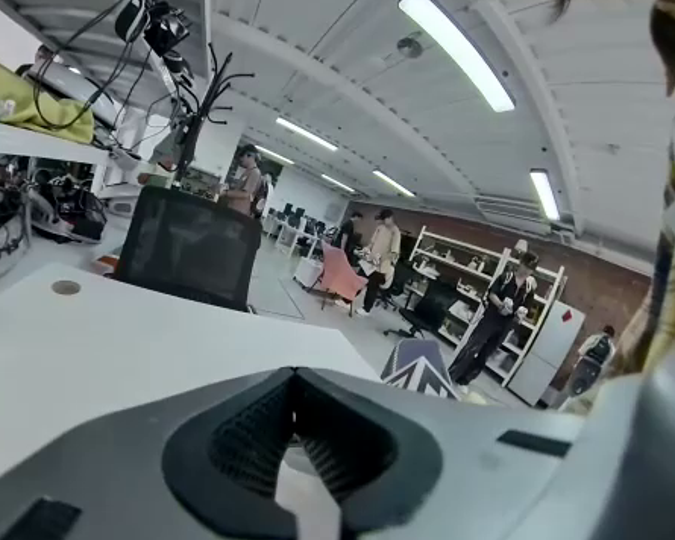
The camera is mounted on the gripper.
Prompt: The spot at pixel 229,149 and the spot at pixel 340,314: which of them is farther from the lens?
Response: The spot at pixel 229,149.

Prompt: Looking at this photo, what's the depth of the spot at pixel 193,128? Write numbers in words.
Response: Ninety-two centimetres.

Prompt: Which of the two, the spot at pixel 96,322 or the spot at pixel 384,399, is further from the camera?
Response: The spot at pixel 96,322.

Prompt: In this picture, how far from the camera is the spot at pixel 257,64? Write numbers in words.
Response: Two hundred forty-two centimetres.

Prompt: Check: the spot at pixel 472,199 nearer than 200 centimetres to camera? Reply YES or NO.
Response: NO.

Prompt: Estimate the distance that separates the spot at pixel 257,64 and the spot at pixel 193,128. Write numbers in words.
Response: Two hundred sixty-seven centimetres.

